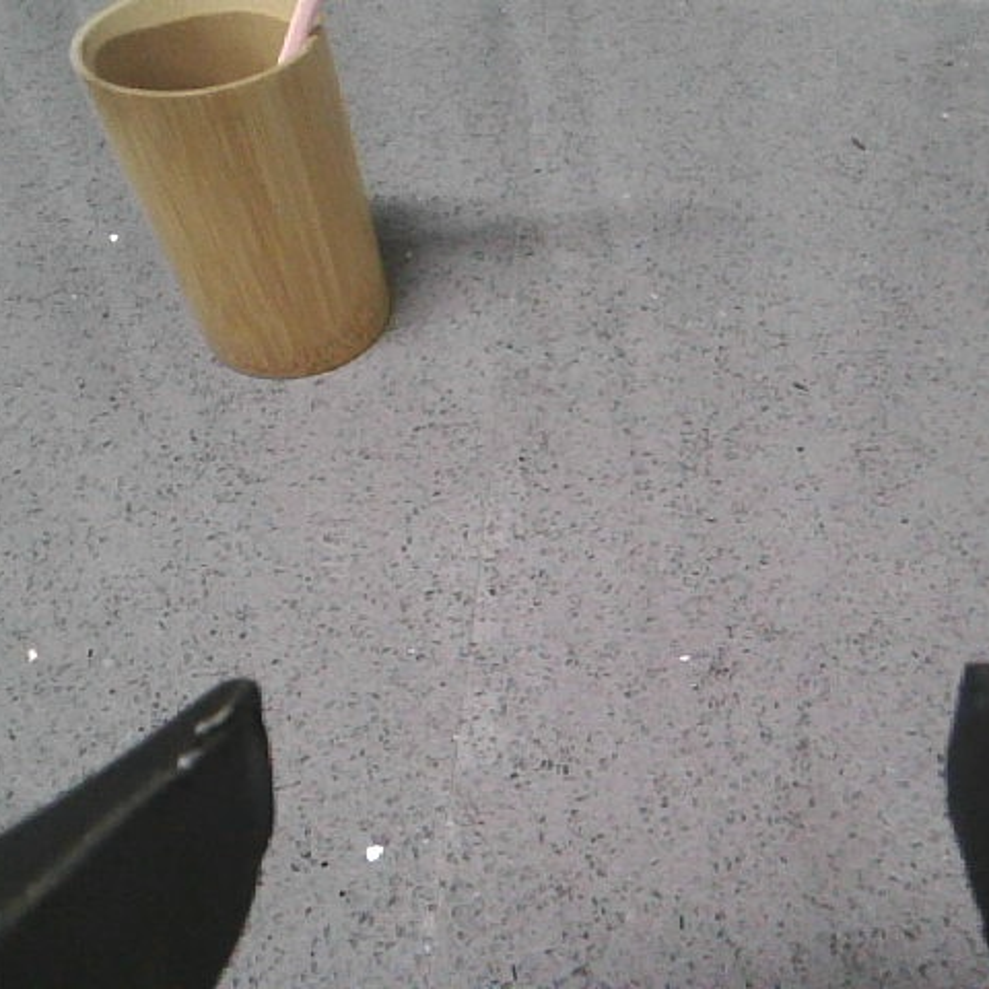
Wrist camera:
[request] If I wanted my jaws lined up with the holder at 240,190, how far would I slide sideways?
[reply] Left 12.9 centimeters.
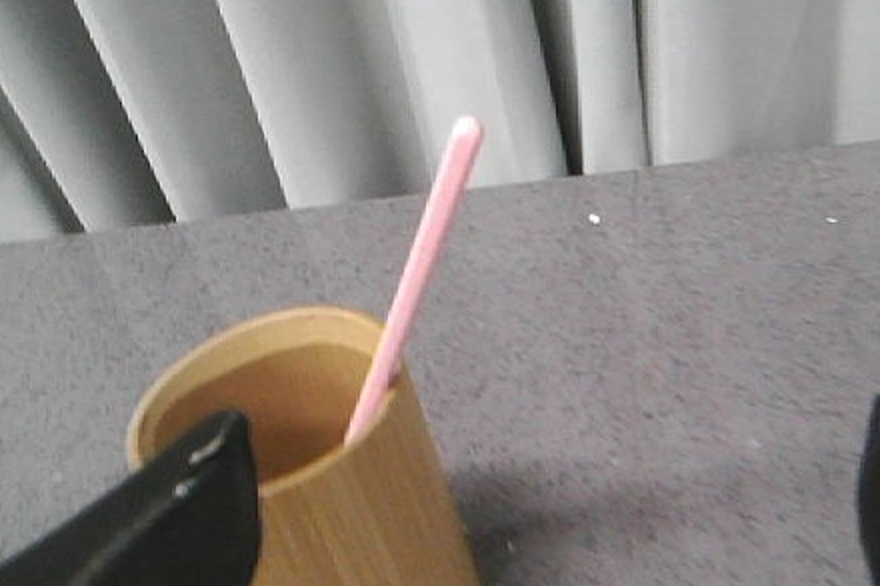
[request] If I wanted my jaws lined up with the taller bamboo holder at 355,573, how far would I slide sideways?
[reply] Left 6.1 centimeters.
